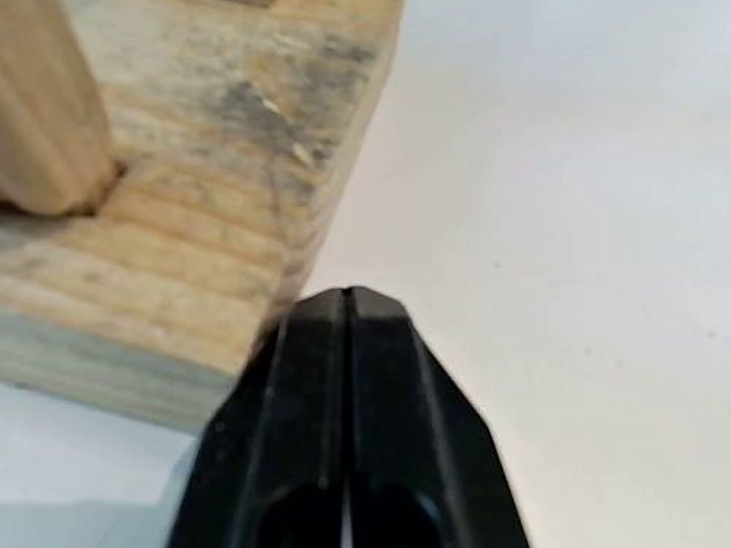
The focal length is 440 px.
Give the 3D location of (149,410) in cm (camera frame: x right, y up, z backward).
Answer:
(-3.6, -2.3, -7.1)

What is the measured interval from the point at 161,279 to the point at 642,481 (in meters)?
0.093

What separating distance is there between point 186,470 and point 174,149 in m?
0.058

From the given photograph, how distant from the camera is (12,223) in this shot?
67 millimetres

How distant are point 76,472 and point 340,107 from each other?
89 millimetres

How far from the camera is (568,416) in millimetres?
91

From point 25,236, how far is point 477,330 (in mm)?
87

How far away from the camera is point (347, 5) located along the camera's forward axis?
0.452 feet

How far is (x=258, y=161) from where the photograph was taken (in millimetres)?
86

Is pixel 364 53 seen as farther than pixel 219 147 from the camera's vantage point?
Yes

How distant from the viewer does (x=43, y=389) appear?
7.3 centimetres

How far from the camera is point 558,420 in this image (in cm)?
9.0

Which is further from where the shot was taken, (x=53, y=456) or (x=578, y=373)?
(x=578, y=373)

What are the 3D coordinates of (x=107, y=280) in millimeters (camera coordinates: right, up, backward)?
(-39, -1, -65)

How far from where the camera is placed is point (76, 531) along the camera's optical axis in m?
0.063

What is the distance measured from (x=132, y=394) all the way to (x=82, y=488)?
16 millimetres

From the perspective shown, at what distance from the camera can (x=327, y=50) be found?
11.9cm

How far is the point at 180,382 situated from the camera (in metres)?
0.065

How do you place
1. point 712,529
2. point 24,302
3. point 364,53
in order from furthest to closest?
point 364,53 > point 712,529 > point 24,302

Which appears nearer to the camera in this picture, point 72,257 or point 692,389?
point 72,257

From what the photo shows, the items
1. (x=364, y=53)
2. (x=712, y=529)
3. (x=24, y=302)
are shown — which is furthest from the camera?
(x=364, y=53)

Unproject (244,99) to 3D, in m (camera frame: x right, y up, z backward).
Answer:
(-0.027, 0.039, -0.098)

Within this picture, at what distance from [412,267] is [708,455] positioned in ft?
0.226
